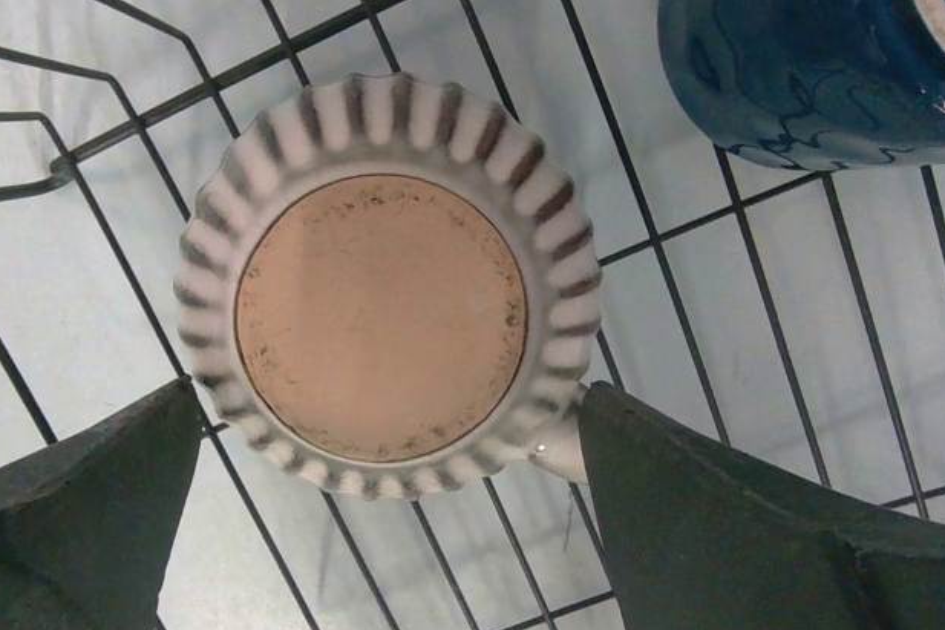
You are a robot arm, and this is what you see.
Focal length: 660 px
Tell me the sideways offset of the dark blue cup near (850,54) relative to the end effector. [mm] right by 83 mm
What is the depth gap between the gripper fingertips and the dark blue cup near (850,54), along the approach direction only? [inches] about 1.1 in
